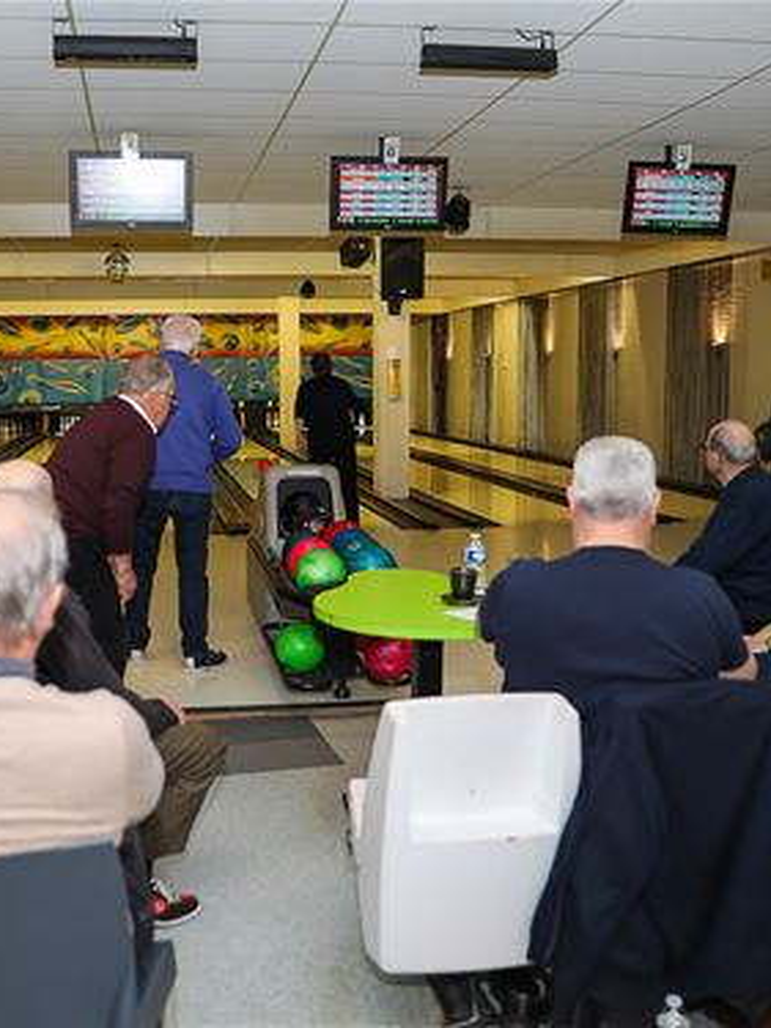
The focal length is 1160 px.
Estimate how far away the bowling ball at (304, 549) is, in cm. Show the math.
Endpoints: (284, 567), (324, 538)
Physical size ≈ 19.8 cm
Size in the image = √((324 - 284)² + (567 - 538)²) = 49 px
Distance from the camera = focal length · physical size / size in the image = 1160 · 19.8 / 49 = 468.7 cm
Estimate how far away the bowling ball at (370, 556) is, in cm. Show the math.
Endpoints: (343, 559), (392, 553)
Physical size ≈ 19.3 cm
Size in the image = √((392 - 343)² + (559 - 553)²) = 49 px
Distance from the camera = focal length · physical size / size in the image = 1160 · 19.3 / 49 = 456.9 cm
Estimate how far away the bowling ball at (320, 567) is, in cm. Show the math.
Endpoints: (294, 570), (348, 571)
Physical size ≈ 20.5 cm
Size in the image = √((348 - 294)² + (571 - 570)²) = 54 px
Distance from the camera = focal length · physical size / size in the image = 1160 · 20.5 / 54 = 440.4 cm
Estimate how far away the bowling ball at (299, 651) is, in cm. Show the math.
Endpoints: (299, 620), (299, 675)
Physical size ≈ 20.7 cm
Size in the image = 675 - 620 = 55 px
Distance from the camera = focal length · physical size / size in the image = 1160 · 20.7 / 55 = 436.6 cm
